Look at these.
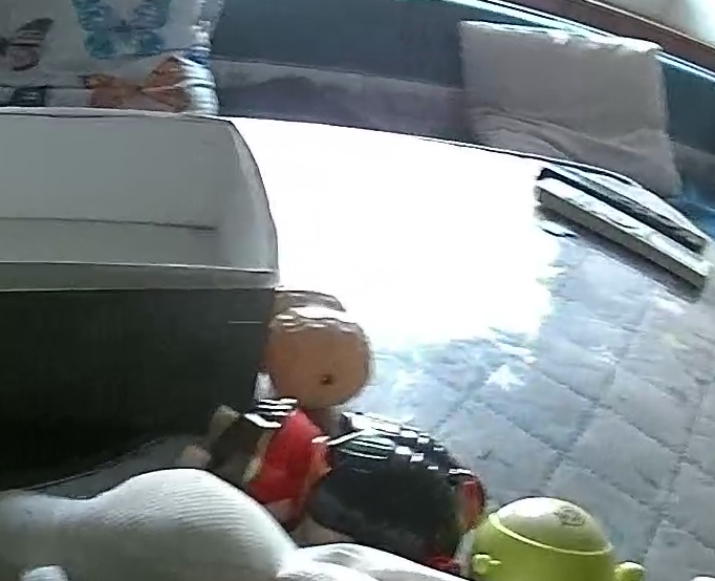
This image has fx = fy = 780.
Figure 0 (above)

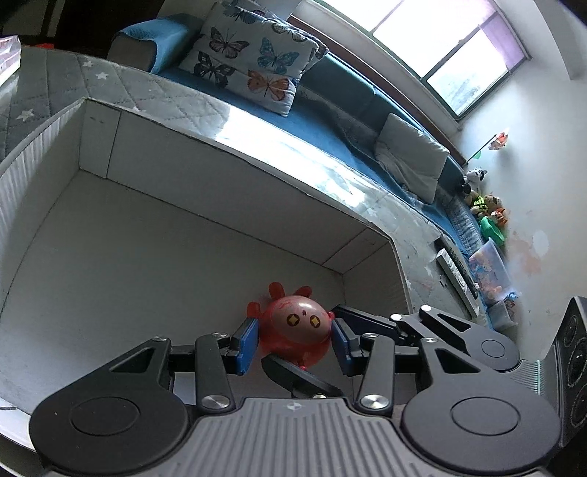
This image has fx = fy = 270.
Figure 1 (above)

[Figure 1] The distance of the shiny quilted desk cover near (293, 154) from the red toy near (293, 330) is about 29.5 cm.
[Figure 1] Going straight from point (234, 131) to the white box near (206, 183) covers 17.5 cm.
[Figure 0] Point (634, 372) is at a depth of 43.6 cm.
